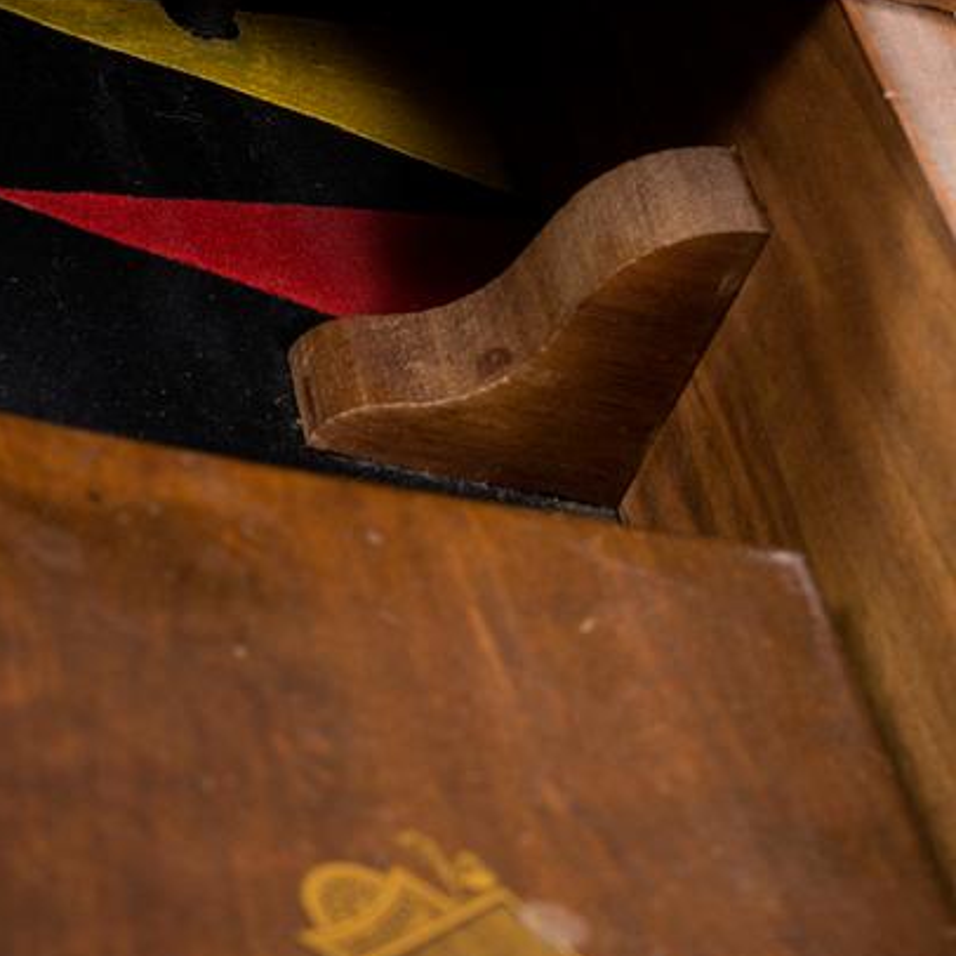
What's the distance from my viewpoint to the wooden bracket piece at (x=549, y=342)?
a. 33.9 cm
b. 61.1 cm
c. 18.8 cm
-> b.
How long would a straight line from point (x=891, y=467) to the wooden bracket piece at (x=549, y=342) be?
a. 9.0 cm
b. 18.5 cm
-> a.
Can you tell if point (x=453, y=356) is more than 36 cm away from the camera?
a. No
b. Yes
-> b.
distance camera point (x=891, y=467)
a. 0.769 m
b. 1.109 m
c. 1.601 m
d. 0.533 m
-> d.
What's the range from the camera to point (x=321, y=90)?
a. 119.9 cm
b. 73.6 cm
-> b.
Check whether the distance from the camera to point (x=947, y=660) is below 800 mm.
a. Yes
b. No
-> a.
